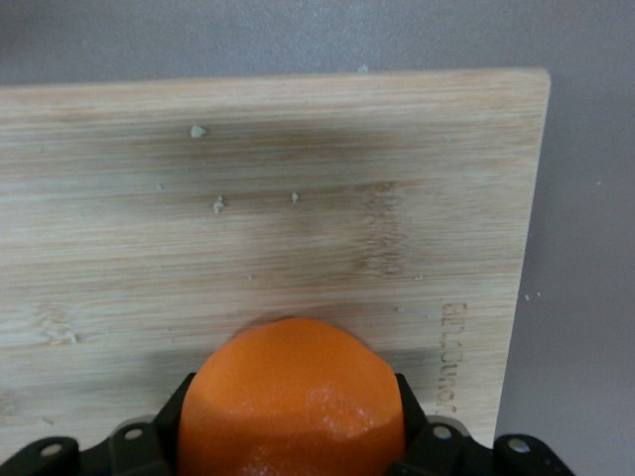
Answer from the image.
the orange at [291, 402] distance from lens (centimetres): 11.0
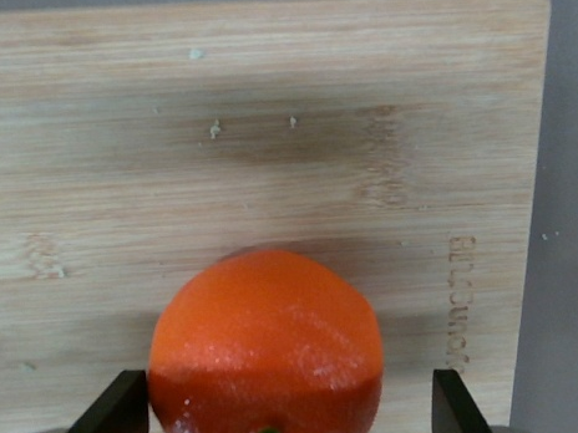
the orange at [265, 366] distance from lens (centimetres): 13.3
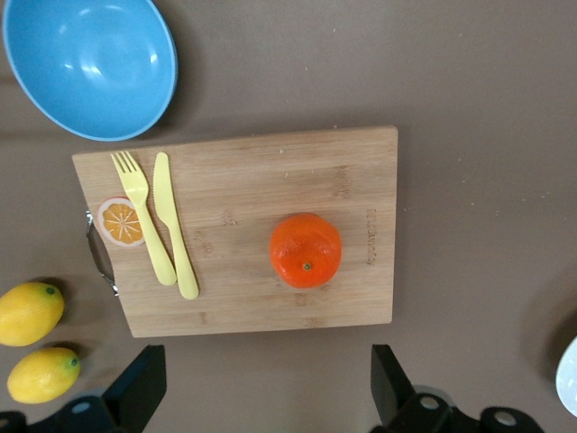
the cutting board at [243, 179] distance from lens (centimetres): 36.1
